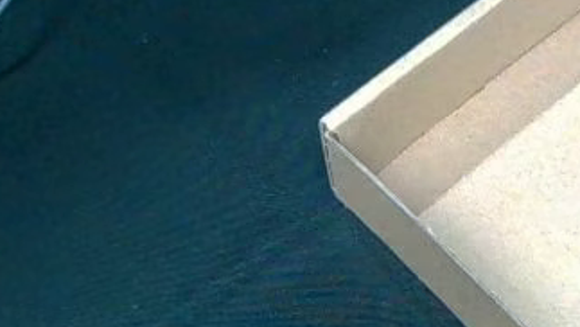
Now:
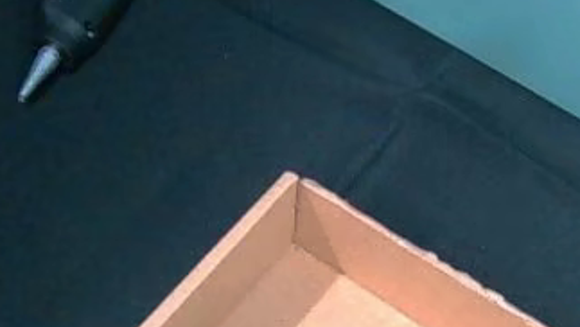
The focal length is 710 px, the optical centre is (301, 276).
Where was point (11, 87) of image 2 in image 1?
out of view
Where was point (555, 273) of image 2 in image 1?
out of view
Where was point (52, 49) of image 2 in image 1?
out of view
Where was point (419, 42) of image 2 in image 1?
out of view
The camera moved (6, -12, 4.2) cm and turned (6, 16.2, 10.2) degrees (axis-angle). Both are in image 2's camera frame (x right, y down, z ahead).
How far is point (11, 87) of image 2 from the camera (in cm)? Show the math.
Same point in image 1: out of view, so can't triangulate
Depth by eye ≈ 30.7 cm
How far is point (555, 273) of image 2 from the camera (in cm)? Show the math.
Same point in image 1: out of view, so can't triangulate
Depth by eye ≈ 28.3 cm
